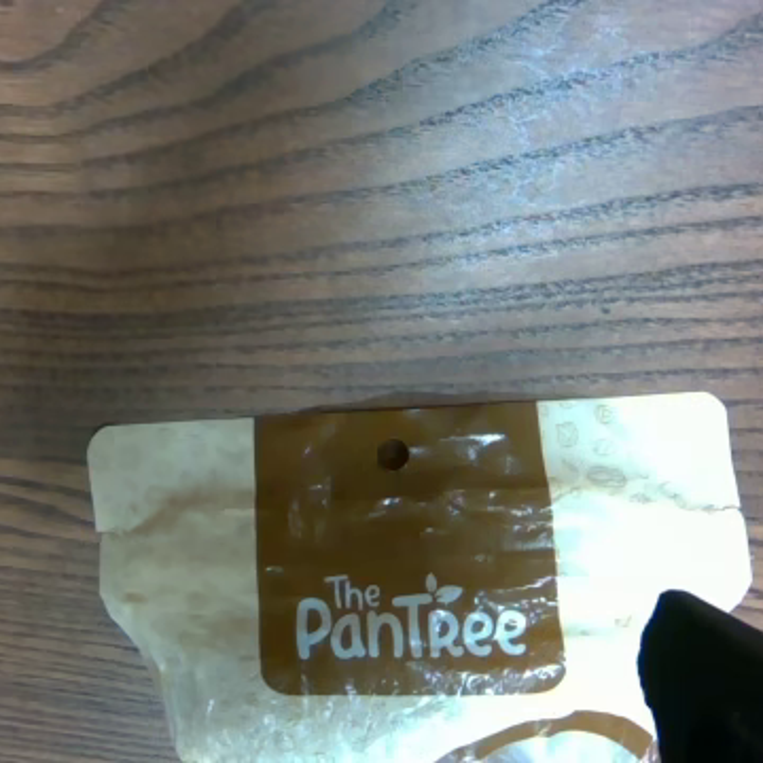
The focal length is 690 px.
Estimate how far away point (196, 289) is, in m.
0.17
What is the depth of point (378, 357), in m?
0.17
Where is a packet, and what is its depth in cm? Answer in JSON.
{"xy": [391, 571], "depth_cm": 16.2}
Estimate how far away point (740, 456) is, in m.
0.17
